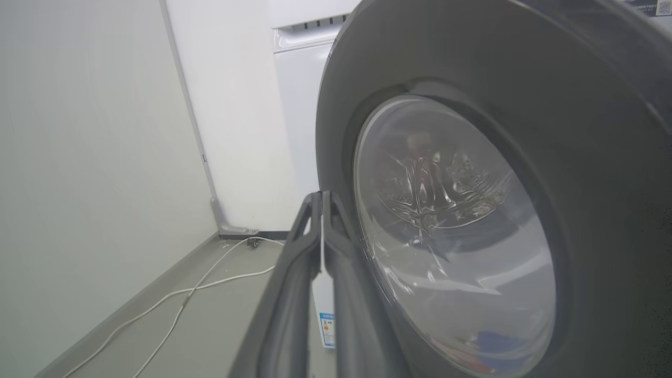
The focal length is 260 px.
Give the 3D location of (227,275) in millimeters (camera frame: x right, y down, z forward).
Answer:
(-451, 397, 1081)

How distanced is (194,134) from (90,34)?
1.648 ft

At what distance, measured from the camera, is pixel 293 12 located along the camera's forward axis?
0.43 metres

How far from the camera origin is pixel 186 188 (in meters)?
1.14

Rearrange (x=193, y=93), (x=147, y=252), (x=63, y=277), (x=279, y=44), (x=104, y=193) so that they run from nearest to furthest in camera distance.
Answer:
(x=279, y=44), (x=63, y=277), (x=104, y=193), (x=147, y=252), (x=193, y=93)

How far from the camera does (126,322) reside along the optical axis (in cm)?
88.0

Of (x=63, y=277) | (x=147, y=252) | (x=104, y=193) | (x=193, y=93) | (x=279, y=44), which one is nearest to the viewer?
(x=279, y=44)

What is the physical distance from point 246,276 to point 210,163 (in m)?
0.57

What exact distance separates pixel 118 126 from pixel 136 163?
0.14 m

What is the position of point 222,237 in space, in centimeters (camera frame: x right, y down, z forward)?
(-58.8, 29.1, 135.4)

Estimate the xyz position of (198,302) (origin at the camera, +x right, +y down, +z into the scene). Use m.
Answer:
(-0.507, 0.450, 0.949)

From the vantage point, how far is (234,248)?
128.6cm

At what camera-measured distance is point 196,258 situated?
1.19 metres

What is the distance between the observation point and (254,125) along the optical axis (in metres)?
1.13

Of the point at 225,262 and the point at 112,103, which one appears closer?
the point at 112,103

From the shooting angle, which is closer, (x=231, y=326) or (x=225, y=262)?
(x=231, y=326)

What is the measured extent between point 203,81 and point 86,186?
0.60m

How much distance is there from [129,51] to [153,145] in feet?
1.12

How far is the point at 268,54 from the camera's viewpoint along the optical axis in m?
1.00

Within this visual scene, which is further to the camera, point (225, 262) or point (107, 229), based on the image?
point (225, 262)

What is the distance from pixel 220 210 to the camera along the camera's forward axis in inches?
52.23

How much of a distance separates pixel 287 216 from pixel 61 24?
1015 millimetres

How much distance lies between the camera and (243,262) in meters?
1.16
